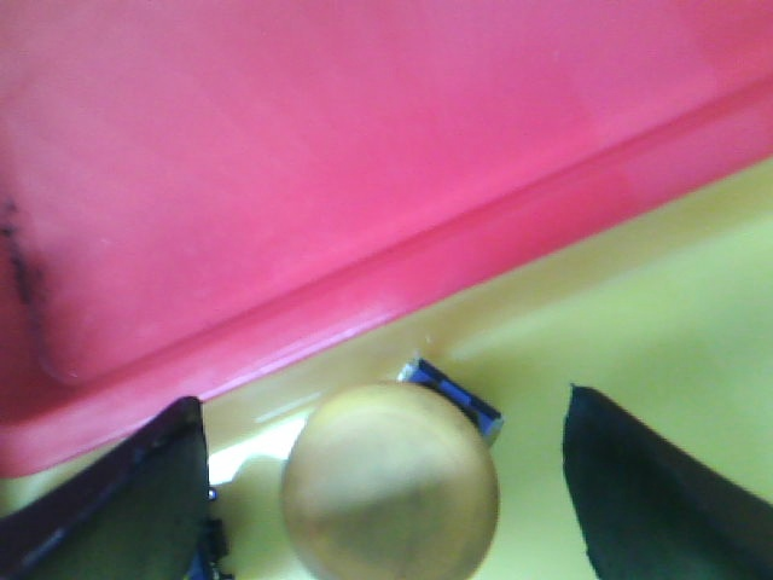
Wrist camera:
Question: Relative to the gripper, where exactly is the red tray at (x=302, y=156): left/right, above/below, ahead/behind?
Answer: Left 3.0 centimeters, up 3.9 centimeters, forward 9.8 centimeters

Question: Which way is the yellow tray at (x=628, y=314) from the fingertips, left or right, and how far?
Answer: Right 6.7 centimeters

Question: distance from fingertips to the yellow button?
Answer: ~1.6 centimeters

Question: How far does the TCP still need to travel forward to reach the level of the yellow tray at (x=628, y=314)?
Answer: ~5.8 centimeters

